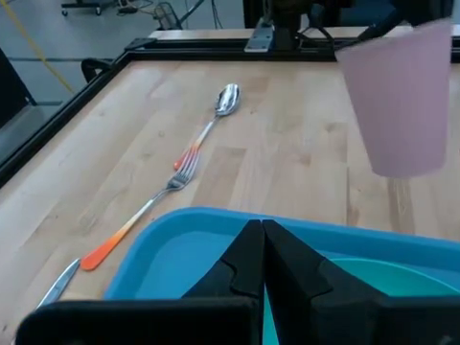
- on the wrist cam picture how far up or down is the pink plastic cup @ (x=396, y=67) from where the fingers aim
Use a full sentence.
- In the wrist camera image, the vertical offset of the pink plastic cup @ (x=396, y=67) from the gripper's pointing line is 5.3 cm up.
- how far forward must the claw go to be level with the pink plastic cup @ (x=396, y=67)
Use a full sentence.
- Along the tool axis, the pink plastic cup @ (x=396, y=67) sits beyond the tool tip by 13.0 cm.
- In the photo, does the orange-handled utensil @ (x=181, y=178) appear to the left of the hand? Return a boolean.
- True
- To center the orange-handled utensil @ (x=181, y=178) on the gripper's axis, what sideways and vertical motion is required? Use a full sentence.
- To center the orange-handled utensil @ (x=181, y=178) on the tool axis, the gripper moves 7.7 cm left and 9.4 cm down.
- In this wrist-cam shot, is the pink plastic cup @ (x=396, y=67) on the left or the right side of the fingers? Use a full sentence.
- Compared with the jaws, the pink plastic cup @ (x=396, y=67) is off to the right.
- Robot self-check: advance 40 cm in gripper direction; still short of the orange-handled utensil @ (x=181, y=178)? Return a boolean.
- False
